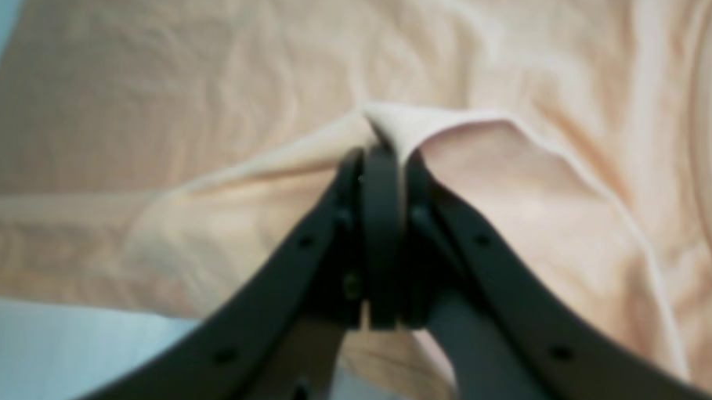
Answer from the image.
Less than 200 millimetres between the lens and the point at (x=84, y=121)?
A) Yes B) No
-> B
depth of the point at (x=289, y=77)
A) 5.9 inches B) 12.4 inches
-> B
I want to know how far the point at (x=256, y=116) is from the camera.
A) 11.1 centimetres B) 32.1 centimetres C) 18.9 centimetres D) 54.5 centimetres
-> B
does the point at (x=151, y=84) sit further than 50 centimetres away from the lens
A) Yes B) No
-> B
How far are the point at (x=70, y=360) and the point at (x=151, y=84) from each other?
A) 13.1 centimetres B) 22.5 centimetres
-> B
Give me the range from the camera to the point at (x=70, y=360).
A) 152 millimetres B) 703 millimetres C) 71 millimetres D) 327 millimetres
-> D
